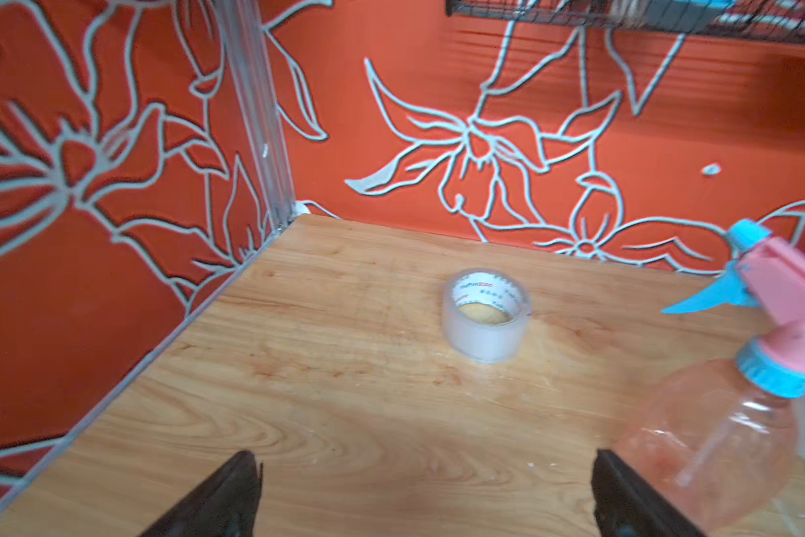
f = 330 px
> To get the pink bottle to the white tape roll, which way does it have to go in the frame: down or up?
up
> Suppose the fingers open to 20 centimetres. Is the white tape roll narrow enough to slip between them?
yep
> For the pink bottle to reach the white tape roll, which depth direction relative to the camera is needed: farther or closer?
farther
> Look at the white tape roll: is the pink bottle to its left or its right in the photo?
right
